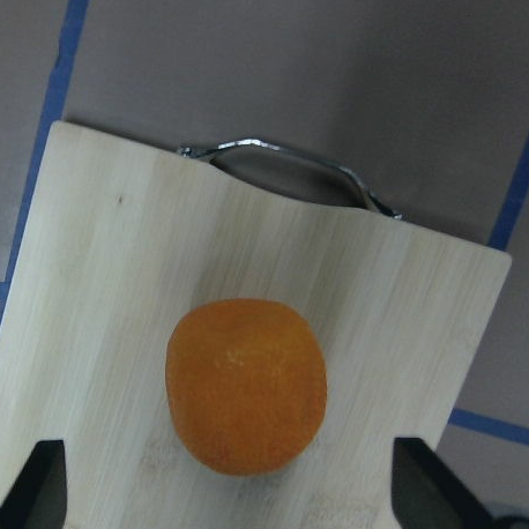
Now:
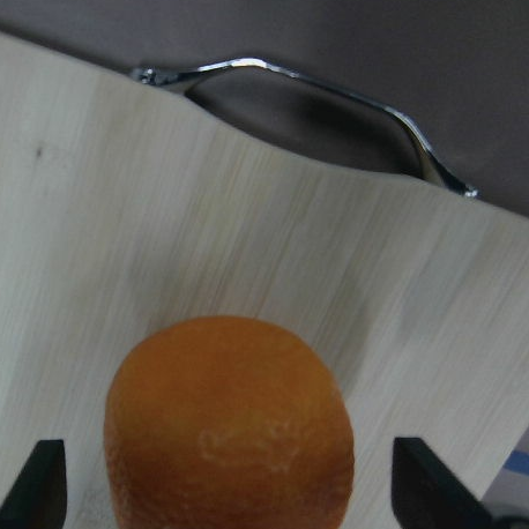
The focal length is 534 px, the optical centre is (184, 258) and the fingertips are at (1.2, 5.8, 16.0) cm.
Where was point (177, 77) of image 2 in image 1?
[205, 152]
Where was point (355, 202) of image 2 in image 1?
[321, 224]
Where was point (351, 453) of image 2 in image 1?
[323, 374]
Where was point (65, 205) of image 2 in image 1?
[136, 232]
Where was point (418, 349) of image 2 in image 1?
[375, 324]
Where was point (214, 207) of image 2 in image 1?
[230, 230]
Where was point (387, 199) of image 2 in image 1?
[342, 222]
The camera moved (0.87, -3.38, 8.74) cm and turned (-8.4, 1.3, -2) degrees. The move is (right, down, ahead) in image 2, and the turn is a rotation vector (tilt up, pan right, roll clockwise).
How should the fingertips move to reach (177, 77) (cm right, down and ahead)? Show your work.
In image 1: (205, 152)
Lens distortion: small
Without the rotation = (205, 152) rotated by (8.4, -1.3, 2) degrees = (199, 68)
Shift in x = 199 − 177 = 22 px
Pixels from centre = 199 − 184 = 15 px
Depth = (focal length × move right − pixels from centre × move ahead) ÷ shift = (534 × 0.87 − 15 × 8.74) ÷ 22 = (464.58 − 131.1) ÷ 22 = 333.48 ÷ 22 = 15.2 cm
Right of the camera = (x − centre x) × depth ÷ focal length = (177 − 184) × 15.2 ÷ 534 = -0.2 cm
Down from the camera = (y − centre y) × depth ÷ focal length = (77 − 258) × 15.2 ÷ 534 = -5.2 cm
From the fingertips = (right, down, depth) − fingertips = (-0.2, -5.2, 15.2) − (1.2, 5.8, 16.0) = (-1.4, -11.0, -0.8) cm
Would closing now pinch that exact spot? no
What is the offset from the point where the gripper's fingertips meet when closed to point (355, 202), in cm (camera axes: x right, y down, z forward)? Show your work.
In image 1: (321, 224)
Lens distortion: small
Without the rotation = (321, 224) rotated by (8.4, -1.3, 2) degrees = (313, 149)
Shift in y = 149 − 202 = -53 px
Pixels from centre = 149 − 258 = -109 px
Depth = (focal length × move down − pixels from centre × move ahead) ÷ shift = (534 × (-3.38) − (-109) × 8.74) ÷ (-53) = (-1804.92 − (-952.66)) ÷ (-53) = -852.26 ÷ (-53) = 16.1 cm
Right of the camera = (x − centre x) × depth ÷ focal length = (355 − 184) × 16.1 ÷ 534 = 5.2 cm
Down from the camera = (y − centre y) × depth ÷ focal length = (202 − 258) × 16.1 ÷ 534 = -1.7 cm
From the fingertips = (right, down, depth) − fingertips = (5.2, -1.7, 16.1) − (1.2, 5.8, 16.0) = (4.0, -7.5, 0.1) cm
Would closing now pinch that exact spot? no
